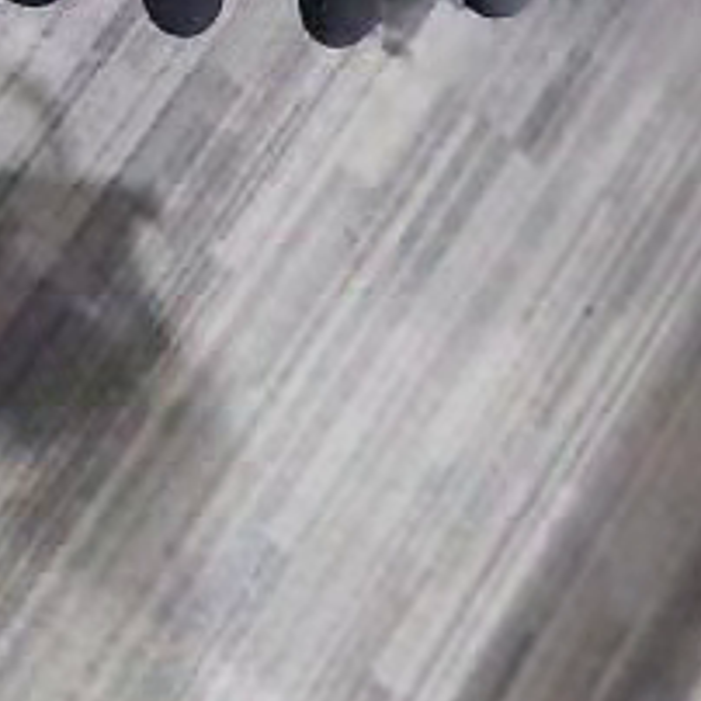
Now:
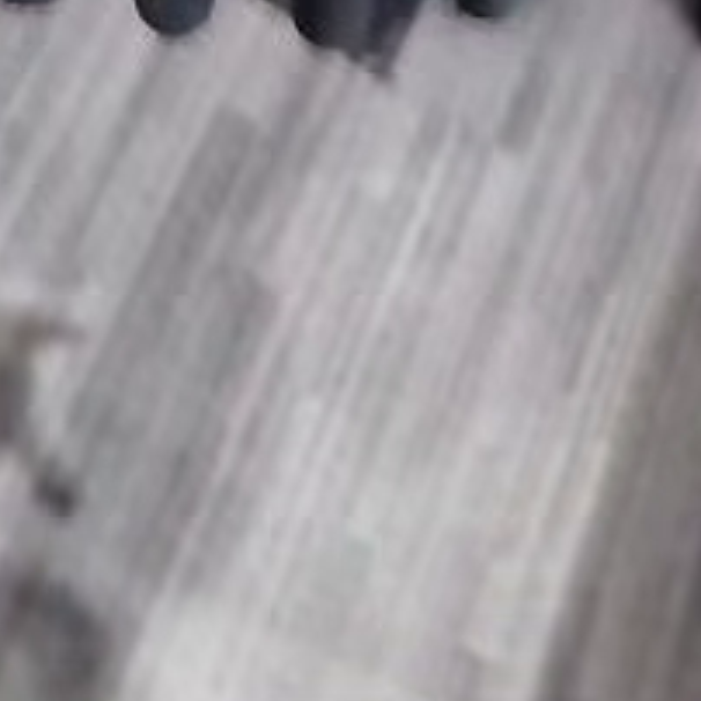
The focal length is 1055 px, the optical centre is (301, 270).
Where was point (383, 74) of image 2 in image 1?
[395, 49]
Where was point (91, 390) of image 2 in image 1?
[6, 347]
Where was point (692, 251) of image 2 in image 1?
out of view
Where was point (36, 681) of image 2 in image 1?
out of view
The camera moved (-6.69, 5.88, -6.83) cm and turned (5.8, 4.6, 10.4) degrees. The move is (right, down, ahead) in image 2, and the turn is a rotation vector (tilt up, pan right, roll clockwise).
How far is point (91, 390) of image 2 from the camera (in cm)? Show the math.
In image 1: (6, 347)
Lens distortion: small
Corrected for the turn = (6, 347) rotated by (-5.8, -4.6, -10.4) degrees = (-63, 521)
Parallax in x = -63 − 91 = -154 px
Pixels from centre = -63 − 301 = -364 px
Depth = (focal length × move right − pixels from centre × move ahead) / parallax = (1055 × (-6.69) − (-364) × (-6.83)) / (-154) = (-7057.95 − 2486.12) / (-154) = -9544.07 / (-154) = 62.0 cm
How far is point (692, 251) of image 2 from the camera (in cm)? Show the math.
In image 1: out of view, so can't triangulate
Estimated depth ≈ 80.8 cm
